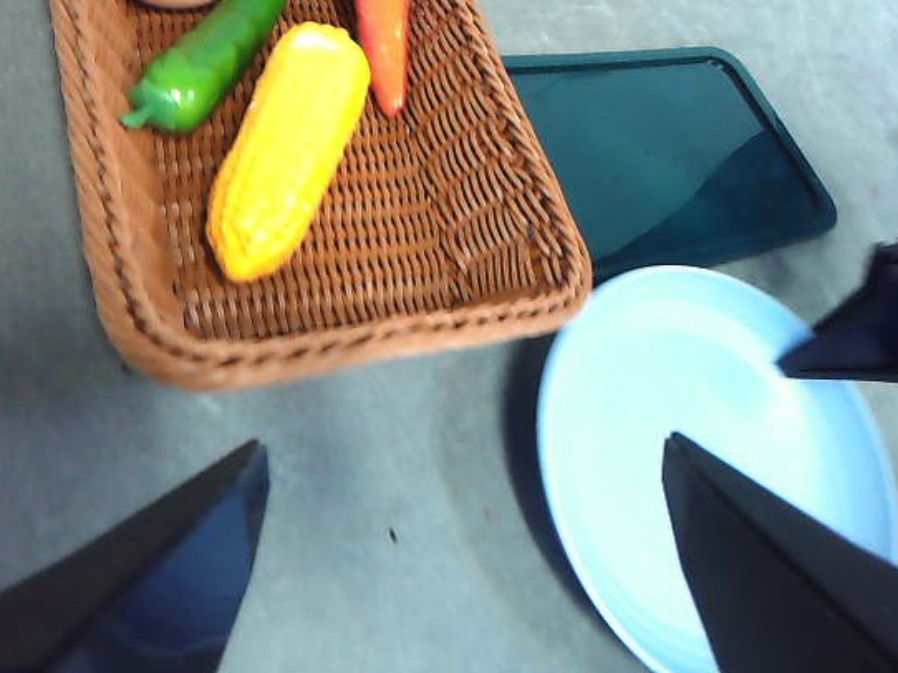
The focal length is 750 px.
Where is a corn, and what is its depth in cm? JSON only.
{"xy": [277, 171], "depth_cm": 30.6}
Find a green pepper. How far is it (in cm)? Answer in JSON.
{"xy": [196, 72], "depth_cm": 32.8}
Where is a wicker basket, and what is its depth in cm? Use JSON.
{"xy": [443, 242], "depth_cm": 37.6}
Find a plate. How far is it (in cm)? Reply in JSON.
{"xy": [671, 348], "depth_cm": 41.2}
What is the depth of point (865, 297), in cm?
39.5
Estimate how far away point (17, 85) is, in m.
0.344
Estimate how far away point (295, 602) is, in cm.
28.3
